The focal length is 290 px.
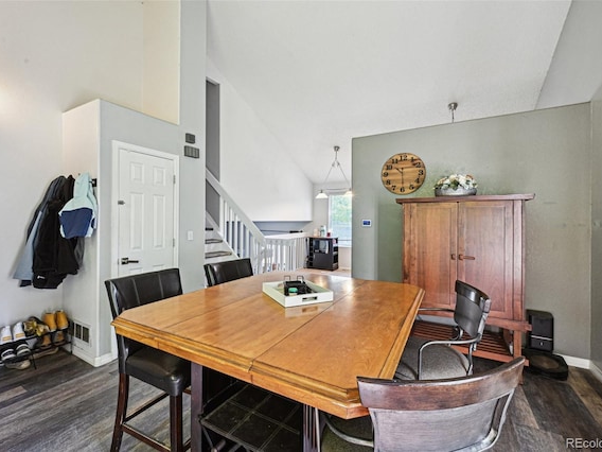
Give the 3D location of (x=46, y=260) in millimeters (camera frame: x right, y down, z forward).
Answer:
(-2330, 314, 2608)

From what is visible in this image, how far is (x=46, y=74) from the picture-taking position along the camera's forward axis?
2.87m

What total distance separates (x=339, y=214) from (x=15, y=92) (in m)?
7.22

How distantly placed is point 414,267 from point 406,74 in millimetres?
2737

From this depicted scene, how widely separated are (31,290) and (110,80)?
2467 mm

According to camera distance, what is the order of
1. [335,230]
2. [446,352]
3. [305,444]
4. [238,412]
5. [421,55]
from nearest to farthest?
[305,444], [238,412], [446,352], [421,55], [335,230]

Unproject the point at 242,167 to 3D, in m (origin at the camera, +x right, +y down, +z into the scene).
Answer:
(-1.15, -1.15, 5.64)

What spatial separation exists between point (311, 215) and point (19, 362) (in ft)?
23.0

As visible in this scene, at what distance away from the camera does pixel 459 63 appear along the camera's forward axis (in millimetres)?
3697

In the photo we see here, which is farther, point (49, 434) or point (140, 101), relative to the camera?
point (140, 101)

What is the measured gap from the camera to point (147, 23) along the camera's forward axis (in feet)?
12.0

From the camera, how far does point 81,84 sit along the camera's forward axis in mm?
3137

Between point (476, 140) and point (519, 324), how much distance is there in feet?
6.27

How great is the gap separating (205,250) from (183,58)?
243 cm

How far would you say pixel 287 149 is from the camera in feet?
22.6

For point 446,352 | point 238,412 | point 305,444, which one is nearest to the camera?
point 305,444

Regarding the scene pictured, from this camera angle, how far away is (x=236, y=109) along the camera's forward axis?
5.48m

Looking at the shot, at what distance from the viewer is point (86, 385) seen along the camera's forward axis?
231 centimetres

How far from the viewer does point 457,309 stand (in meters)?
1.80

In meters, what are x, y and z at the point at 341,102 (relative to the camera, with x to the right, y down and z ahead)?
(0.68, -2.07, 4.87)

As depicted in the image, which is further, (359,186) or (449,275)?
(359,186)

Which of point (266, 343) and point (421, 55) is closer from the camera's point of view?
point (266, 343)

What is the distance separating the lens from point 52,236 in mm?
2645
